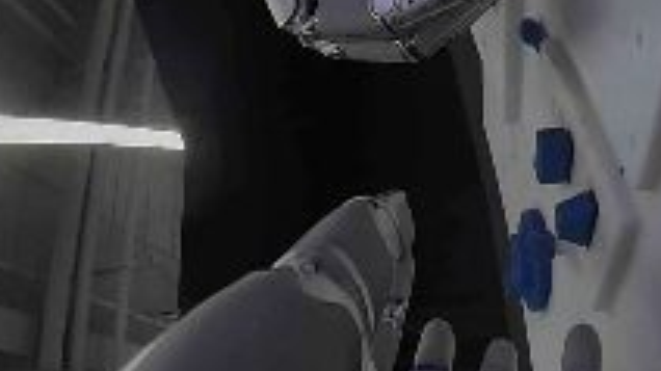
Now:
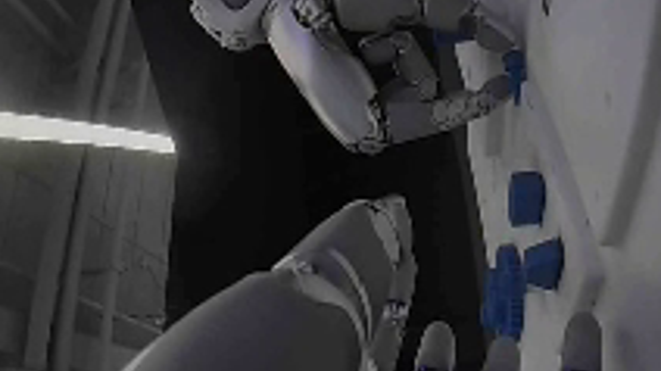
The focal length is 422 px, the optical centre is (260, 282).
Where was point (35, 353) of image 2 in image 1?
[51, 356]
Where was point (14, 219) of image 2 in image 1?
[24, 223]
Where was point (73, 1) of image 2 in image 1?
[75, 3]
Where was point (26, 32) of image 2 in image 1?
[30, 36]
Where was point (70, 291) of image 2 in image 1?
[82, 292]
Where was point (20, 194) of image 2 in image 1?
[29, 198]
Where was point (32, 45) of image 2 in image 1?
[36, 49]
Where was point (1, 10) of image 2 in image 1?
[4, 16]
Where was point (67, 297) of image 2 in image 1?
[79, 298]
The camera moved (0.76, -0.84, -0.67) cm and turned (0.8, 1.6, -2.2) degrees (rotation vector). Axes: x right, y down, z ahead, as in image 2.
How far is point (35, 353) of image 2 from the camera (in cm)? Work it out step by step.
In image 1: (51, 356)
Lens distortion: too large to triangulate
Depth by eye ≈ 259.4 cm
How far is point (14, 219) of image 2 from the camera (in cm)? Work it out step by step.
In image 1: (24, 223)
Lens distortion: too large to triangulate
Depth by eye ≈ 260.6 cm
